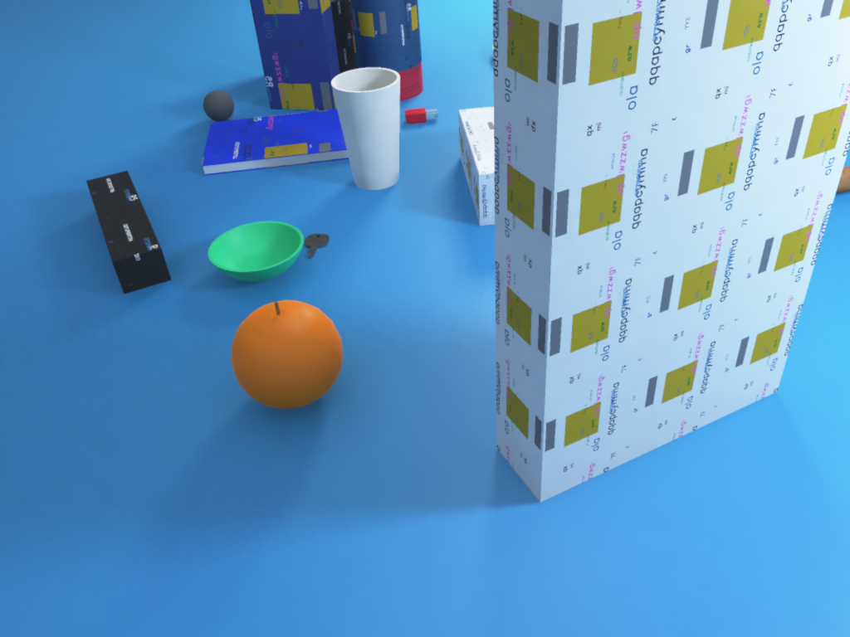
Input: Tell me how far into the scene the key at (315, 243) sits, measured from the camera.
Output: Approx. 29.2 inches.
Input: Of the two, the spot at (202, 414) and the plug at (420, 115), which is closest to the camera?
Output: The spot at (202, 414).
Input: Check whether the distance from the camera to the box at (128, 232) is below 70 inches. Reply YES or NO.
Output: YES.
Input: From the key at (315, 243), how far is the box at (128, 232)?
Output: Approx. 6.9 inches.
